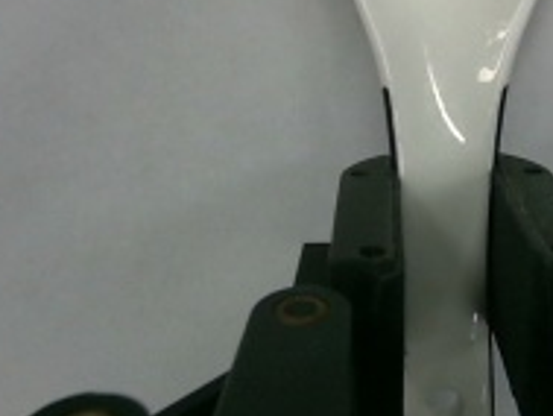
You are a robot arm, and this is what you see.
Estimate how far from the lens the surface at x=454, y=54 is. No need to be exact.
Around 86mm.
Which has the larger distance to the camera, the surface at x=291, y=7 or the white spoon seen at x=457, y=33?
The surface at x=291, y=7.
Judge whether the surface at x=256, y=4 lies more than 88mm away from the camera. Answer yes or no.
Yes.
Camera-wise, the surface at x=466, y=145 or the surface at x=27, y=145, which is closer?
The surface at x=466, y=145.
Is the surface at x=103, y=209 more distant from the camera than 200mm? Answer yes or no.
No.
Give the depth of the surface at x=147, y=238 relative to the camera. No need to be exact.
Around 121mm.
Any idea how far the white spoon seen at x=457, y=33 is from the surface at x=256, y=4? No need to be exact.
Around 43mm.
